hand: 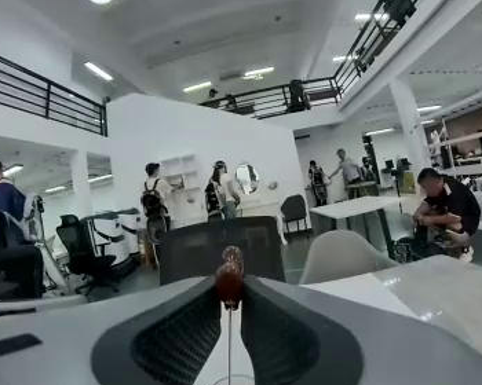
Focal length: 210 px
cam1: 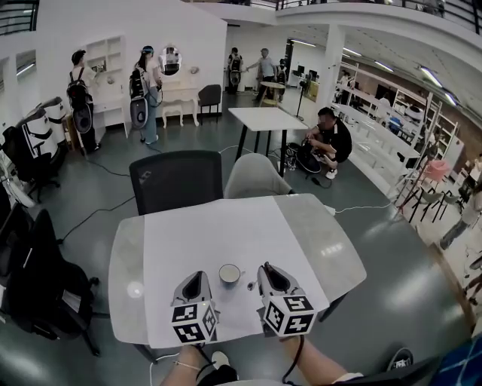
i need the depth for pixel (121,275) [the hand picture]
Approx. 2.6 m
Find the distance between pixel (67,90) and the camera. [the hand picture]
Approx. 2.8 m
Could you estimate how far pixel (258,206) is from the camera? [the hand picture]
Approx. 3.3 m
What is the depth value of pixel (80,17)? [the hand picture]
Approx. 2.7 m
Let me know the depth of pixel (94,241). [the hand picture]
Approx. 2.4 m
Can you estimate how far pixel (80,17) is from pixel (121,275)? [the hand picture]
Approx. 4.9 m
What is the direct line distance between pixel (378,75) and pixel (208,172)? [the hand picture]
Approx. 3.1 m
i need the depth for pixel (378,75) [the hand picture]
Approx. 2.5 m
